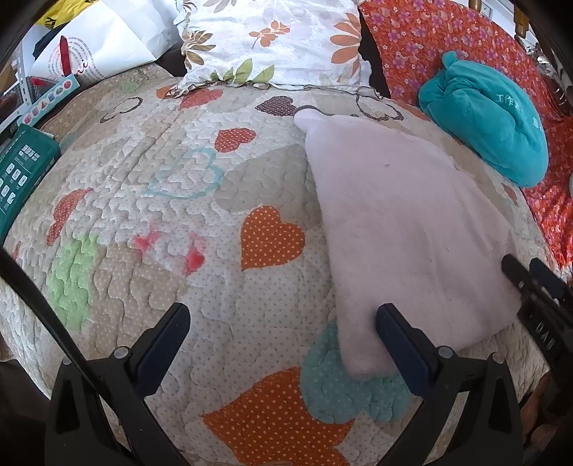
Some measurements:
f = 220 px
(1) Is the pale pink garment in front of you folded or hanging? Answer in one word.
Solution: Folded
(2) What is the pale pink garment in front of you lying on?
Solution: The heart-patterned bed cover
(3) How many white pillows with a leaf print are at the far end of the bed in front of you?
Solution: There is one white pillow with a leaf print.
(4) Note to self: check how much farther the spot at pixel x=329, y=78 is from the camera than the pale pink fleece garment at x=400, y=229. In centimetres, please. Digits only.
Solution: 22
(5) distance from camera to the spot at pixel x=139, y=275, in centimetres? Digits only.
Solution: 14
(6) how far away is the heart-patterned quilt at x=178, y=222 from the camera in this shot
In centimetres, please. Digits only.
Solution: 18
